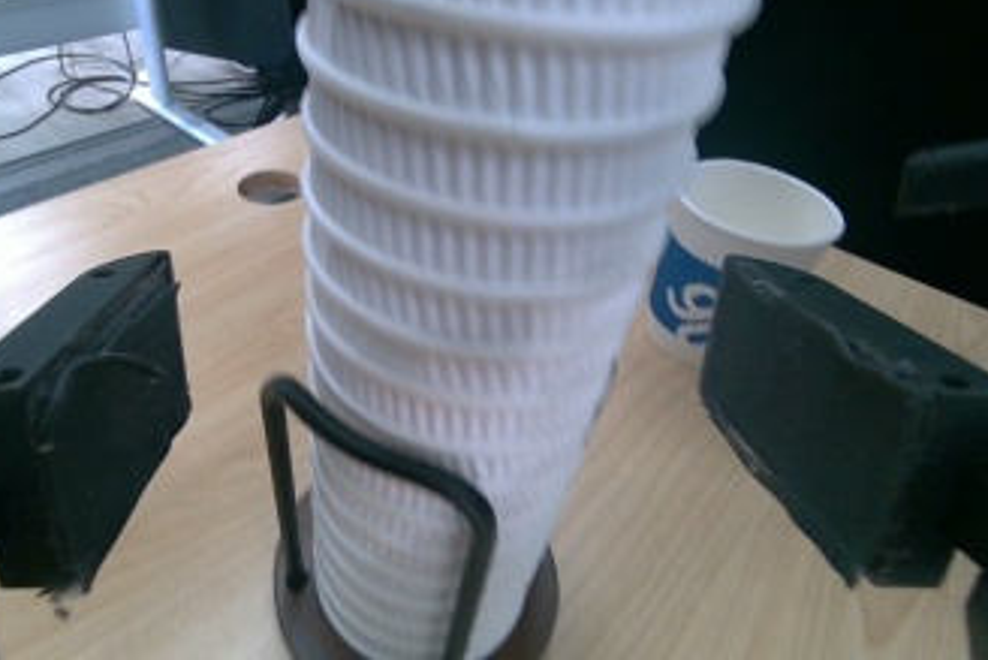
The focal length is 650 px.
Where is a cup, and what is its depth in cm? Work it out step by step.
Position in the image: (748, 212)
Endpoints: (649, 333), (790, 175)
Apparent span = sqrt((790 - 649)**2 + (333 - 175)**2) = 212 px
Physical span ~ 11.0 cm
Distance from the camera = focal length * physical span / apparent span = 650 * 11.0 / 212 = 33.7 cm
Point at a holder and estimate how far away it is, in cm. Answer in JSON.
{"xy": [281, 387], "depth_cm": 16.0}
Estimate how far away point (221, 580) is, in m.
0.249
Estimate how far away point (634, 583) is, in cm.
26.0
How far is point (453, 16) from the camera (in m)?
0.086
